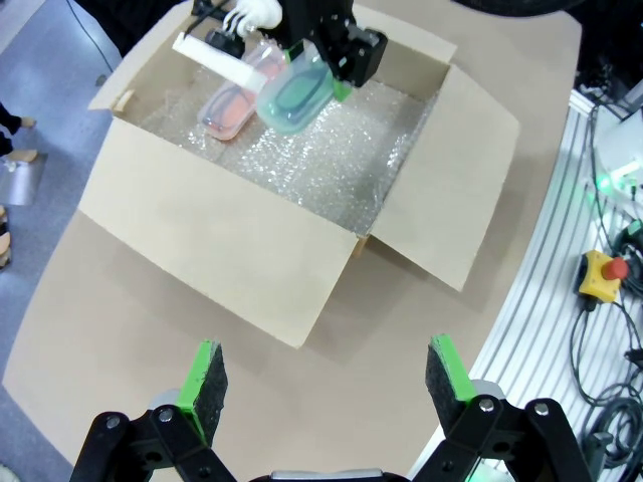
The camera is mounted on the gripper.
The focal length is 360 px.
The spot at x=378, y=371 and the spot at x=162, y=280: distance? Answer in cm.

roughly 29.6 cm

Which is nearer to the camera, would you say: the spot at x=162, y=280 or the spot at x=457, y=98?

the spot at x=457, y=98

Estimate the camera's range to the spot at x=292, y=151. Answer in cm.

roughly 47.0 cm

